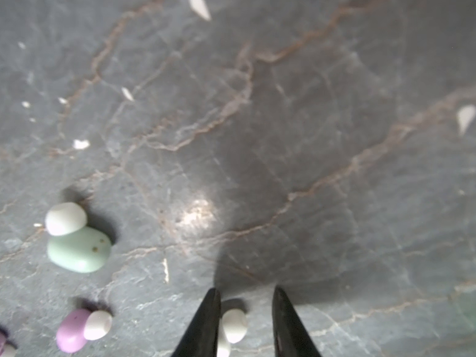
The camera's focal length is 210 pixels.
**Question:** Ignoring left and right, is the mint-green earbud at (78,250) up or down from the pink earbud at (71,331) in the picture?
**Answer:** up

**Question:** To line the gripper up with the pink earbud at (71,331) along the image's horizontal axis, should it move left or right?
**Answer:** left

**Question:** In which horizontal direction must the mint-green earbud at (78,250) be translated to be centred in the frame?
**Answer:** right

